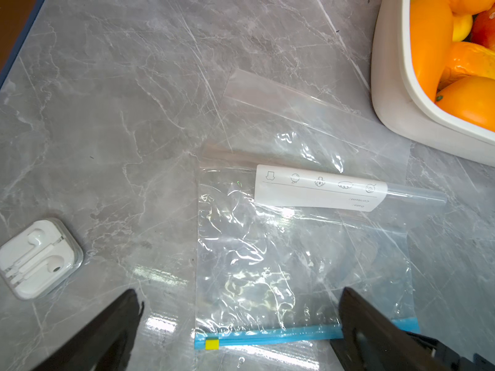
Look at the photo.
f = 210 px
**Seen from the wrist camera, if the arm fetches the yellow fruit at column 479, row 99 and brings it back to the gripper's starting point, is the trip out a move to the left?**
no

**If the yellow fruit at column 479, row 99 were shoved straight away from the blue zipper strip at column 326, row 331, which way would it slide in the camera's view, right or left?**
right

